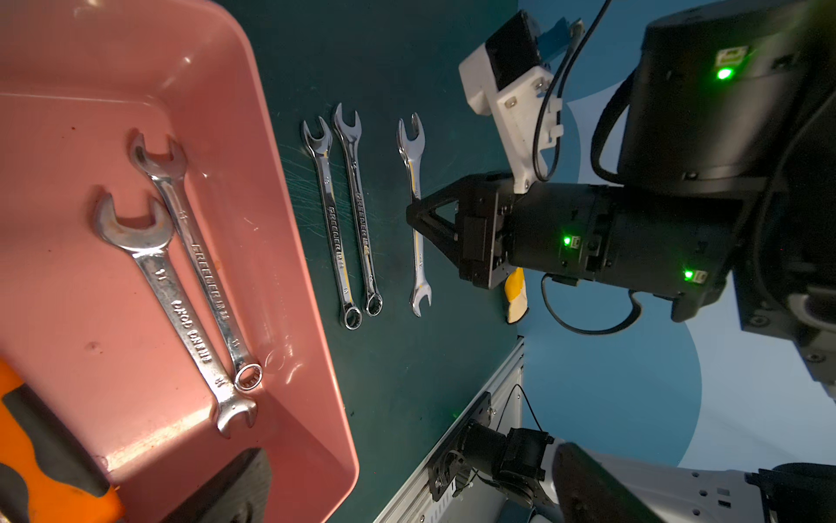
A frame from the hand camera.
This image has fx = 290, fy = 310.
Question: Where does the slim silver wrench @ (318, 144) sit, left or right, with respect to the gripper?
Answer: Left.

Question: Robot self-check: advance 7.6 centimetres in gripper direction; still short of the slim silver wrench @ (318, 144)?
Answer: Yes.

Question: In the end effector's frame, what displacement reaches the salmon-pink storage box @ (111, 69)? Round it.
Answer: Left 13 centimetres, then up 10 centimetres, then forward 8 centimetres.

Question: Wrist camera view: which way, up or down, to aim the gripper at the slim silver wrench @ (318, 144)?
Answer: Up.

